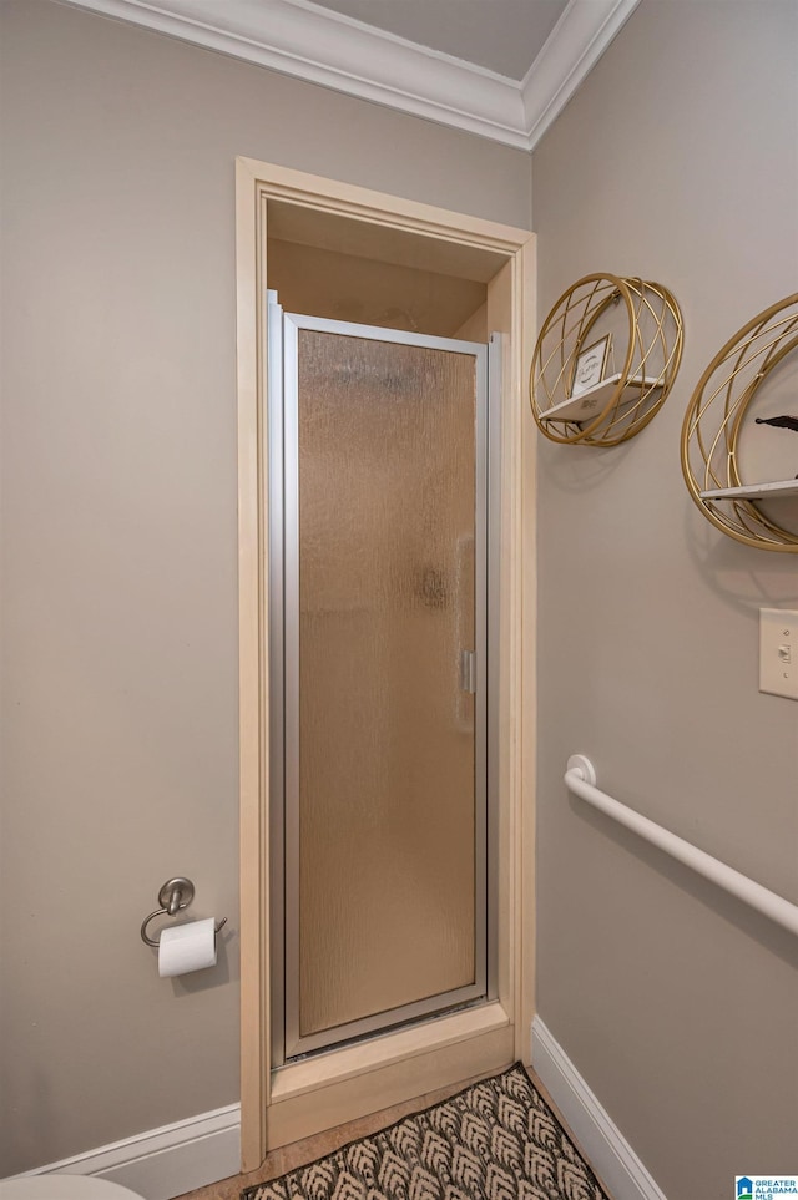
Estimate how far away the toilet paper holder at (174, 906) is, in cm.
108.3
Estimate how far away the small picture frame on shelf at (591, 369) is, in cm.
109.5
